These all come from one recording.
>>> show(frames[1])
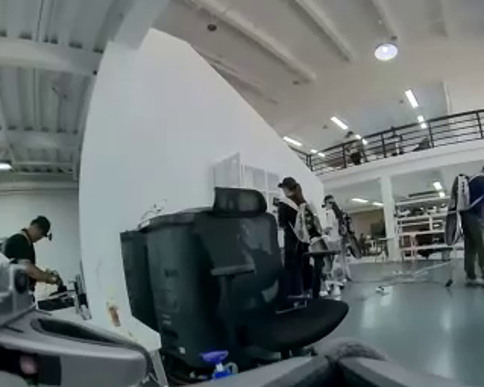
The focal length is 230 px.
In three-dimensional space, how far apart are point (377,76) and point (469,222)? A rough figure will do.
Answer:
5.4 metres.
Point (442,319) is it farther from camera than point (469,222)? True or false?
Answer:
False.
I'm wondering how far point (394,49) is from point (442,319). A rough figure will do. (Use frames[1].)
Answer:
5.4 metres.
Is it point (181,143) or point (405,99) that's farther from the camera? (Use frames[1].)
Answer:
Point (405,99).
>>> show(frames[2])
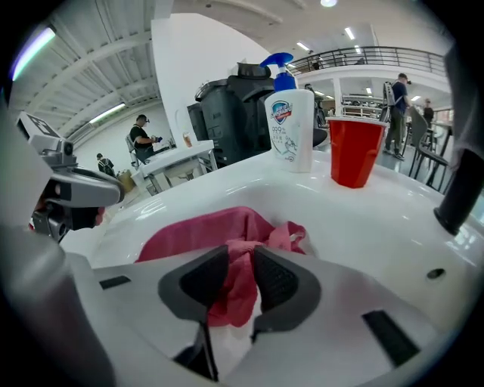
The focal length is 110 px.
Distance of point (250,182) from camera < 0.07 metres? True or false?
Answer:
False.
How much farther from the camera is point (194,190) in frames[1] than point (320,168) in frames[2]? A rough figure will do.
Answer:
2.7 metres.
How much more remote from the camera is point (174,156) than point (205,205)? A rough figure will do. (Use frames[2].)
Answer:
0.5 metres.
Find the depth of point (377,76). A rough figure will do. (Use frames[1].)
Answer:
5.5 metres.
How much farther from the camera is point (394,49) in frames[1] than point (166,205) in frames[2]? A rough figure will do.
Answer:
3.8 metres.
